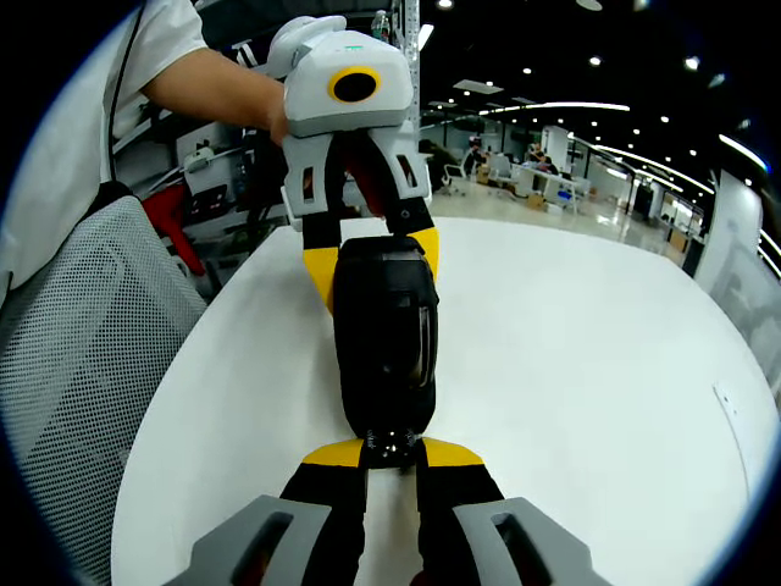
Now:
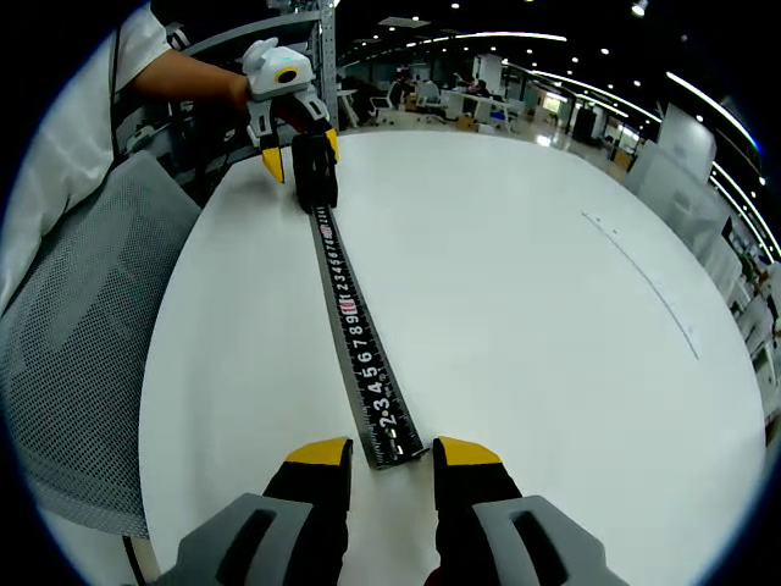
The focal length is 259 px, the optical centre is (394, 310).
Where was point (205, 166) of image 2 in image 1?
[260, 211]
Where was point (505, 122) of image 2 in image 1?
[572, 202]
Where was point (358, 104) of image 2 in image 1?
[432, 170]
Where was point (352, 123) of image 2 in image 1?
hidden
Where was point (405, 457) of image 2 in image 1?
moved
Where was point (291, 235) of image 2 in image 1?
hidden
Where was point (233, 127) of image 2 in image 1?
hidden
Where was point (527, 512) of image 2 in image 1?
on the gripper
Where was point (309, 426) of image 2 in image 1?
out of view
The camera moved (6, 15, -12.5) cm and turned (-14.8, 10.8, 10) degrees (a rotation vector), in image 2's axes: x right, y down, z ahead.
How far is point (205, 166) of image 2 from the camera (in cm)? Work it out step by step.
In image 1: (260, 211)
Lens distortion: too large to triangulate
Estimated depth ~ 82.0 cm
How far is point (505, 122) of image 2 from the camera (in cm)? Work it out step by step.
In image 1: (572, 202)
Lens distortion: too large to triangulate
Estimated depth ~ 343.8 cm
